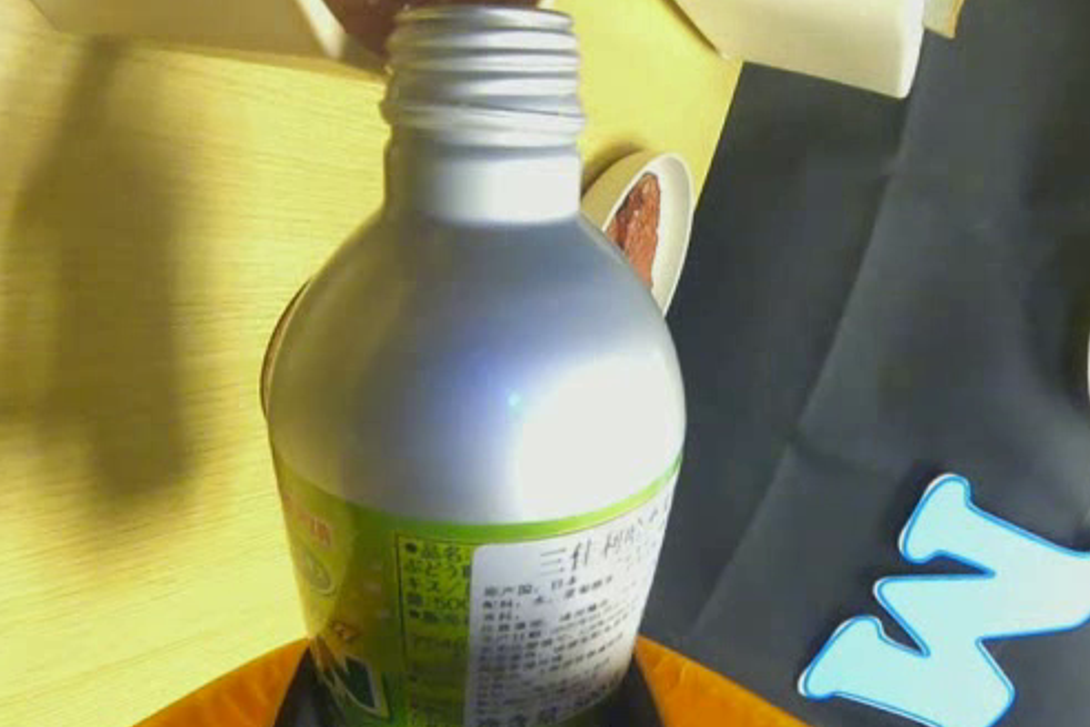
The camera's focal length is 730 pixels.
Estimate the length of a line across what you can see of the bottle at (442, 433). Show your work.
True size ≈ 5.4 cm
Edge pixels: (276, 462), (678, 393)
Apparent size = √((678 − 276)² + (462 − 393)²) = 408 px
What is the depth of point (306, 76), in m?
0.242
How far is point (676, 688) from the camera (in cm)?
11.7
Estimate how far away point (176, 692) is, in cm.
30.8
